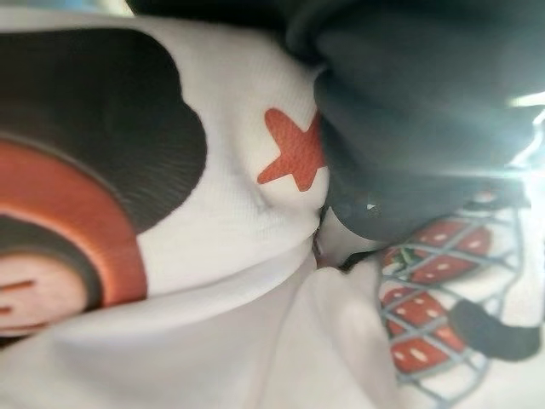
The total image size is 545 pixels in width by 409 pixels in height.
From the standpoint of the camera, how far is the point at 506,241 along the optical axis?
2.73 inches

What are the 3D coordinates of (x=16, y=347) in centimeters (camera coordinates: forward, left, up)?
(6.4, 6.4, -3.1)

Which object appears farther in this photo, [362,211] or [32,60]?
[362,211]

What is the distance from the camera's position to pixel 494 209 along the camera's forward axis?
72mm

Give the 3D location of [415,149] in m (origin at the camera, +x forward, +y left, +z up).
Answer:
(0.066, -0.033, 0.017)

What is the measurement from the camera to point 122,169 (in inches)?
2.37

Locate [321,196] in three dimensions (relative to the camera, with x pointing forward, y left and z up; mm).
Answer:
(70, -11, 6)

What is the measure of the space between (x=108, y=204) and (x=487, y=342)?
0.329 ft

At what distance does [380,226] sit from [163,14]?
0.274 feet

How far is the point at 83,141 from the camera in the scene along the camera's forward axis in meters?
0.06

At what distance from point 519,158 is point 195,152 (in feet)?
0.26

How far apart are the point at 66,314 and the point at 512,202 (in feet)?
0.38

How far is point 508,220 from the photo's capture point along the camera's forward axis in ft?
0.23

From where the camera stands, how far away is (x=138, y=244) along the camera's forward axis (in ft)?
0.24

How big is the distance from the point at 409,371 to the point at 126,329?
7.6 centimetres

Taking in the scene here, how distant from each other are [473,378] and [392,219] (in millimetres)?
44

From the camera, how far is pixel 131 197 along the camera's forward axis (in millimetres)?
63

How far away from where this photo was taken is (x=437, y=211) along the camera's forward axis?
0.251ft

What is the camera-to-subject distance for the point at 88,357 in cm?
6.4
